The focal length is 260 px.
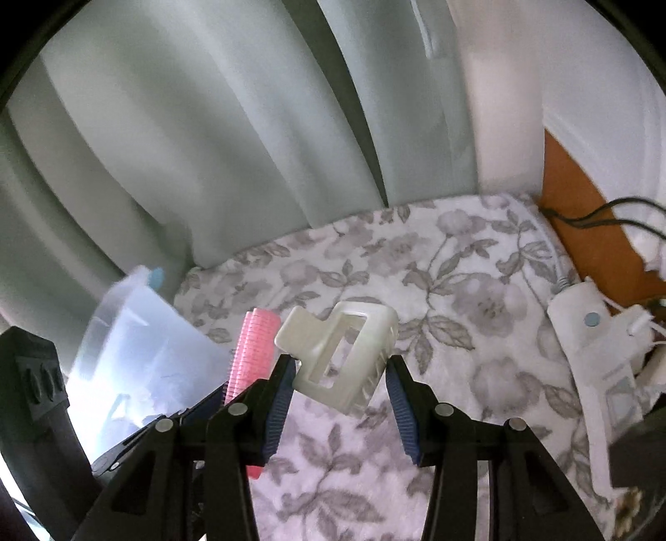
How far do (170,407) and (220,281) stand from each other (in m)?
0.26

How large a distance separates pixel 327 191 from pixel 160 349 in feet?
0.88

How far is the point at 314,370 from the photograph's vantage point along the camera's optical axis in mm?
114

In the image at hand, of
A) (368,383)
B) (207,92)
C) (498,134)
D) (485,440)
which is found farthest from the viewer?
(498,134)

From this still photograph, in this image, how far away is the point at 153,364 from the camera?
0.632 ft

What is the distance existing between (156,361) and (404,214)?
339 mm

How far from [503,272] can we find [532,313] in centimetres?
5.4

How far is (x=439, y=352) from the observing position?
0.21 metres

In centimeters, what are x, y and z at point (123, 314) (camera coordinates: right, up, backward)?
(-18.3, -2.4, -16.4)

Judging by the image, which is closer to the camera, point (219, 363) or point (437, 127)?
point (437, 127)

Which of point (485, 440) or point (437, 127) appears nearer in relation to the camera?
point (485, 440)

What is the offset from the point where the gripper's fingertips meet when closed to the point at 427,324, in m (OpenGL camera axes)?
(0.083, 0.001, -0.099)

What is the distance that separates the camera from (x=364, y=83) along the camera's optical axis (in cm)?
18.9

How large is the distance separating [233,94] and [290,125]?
7.5 centimetres

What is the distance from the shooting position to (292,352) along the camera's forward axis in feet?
0.38

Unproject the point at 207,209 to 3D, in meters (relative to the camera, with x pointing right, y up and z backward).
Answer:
(-0.197, 0.117, -0.345)

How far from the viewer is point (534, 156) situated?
22.8cm

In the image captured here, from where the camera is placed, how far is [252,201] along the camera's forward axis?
0.34 meters

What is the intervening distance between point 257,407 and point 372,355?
0.05 meters

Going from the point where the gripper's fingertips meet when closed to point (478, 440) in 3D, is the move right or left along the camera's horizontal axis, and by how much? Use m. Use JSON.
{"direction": "right", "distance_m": 0.045}

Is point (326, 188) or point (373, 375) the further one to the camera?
point (326, 188)

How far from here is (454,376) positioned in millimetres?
188

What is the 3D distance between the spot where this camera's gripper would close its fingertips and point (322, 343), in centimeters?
1.7

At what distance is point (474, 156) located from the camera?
0.27 meters

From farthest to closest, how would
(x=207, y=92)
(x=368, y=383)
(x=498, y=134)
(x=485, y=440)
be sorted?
(x=498, y=134), (x=207, y=92), (x=368, y=383), (x=485, y=440)

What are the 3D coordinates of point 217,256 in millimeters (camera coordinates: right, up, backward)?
(-222, 57, -444)

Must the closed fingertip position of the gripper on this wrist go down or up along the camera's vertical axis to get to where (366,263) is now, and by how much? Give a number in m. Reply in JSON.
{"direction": "up", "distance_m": 0.064}
